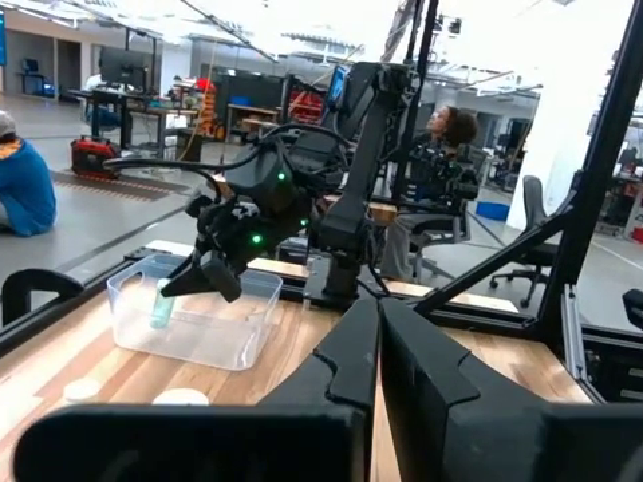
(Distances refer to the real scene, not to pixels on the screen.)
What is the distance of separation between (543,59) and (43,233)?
4932mm

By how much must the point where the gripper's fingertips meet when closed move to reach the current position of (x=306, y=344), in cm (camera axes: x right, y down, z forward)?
(-3.8, 13.1, 52.3)

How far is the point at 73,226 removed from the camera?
3385 mm

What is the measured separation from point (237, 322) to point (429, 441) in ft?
1.628

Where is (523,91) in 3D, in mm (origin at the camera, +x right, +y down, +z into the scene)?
(2219, -1643, 4643)

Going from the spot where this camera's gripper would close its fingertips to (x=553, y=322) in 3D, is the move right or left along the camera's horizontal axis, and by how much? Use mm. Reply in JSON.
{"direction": "right", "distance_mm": 387}

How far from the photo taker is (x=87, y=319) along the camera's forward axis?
1.996 ft

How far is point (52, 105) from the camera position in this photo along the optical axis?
5.210m

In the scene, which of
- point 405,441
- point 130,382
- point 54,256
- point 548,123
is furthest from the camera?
point 548,123

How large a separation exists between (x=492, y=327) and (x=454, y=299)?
0.100 m

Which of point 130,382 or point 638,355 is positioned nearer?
point 130,382

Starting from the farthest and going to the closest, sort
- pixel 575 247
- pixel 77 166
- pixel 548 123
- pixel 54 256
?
1. pixel 77 166
2. pixel 548 123
3. pixel 54 256
4. pixel 575 247

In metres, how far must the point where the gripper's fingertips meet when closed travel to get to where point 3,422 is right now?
0.463

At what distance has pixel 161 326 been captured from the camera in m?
0.555

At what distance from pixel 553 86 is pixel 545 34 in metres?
0.615

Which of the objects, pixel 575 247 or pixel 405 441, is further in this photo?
pixel 575 247

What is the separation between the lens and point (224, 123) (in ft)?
16.654

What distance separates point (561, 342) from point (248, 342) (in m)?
0.528

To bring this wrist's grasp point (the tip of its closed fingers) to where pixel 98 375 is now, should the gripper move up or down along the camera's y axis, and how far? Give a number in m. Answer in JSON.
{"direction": "down", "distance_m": 0.132}

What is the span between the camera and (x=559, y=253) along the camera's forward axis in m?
0.711

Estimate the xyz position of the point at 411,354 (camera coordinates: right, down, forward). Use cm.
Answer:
(1.6, 2.0, 7.6)

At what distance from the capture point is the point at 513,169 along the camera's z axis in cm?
482.5

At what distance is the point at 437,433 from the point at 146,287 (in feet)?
2.091

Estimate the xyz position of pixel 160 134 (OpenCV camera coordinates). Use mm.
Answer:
(-1812, -1200, 4984)

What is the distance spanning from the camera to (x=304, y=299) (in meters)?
0.754

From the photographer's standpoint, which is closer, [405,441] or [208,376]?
[405,441]

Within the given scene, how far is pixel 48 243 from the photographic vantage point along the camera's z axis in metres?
3.008
